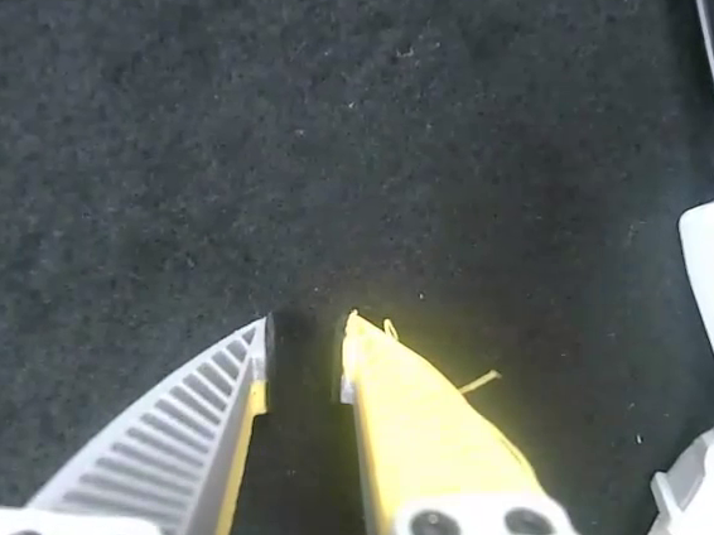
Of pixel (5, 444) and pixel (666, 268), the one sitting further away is pixel (666, 268).
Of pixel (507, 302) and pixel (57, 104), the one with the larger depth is pixel (507, 302).
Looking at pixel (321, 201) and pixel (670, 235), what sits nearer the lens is pixel (321, 201).
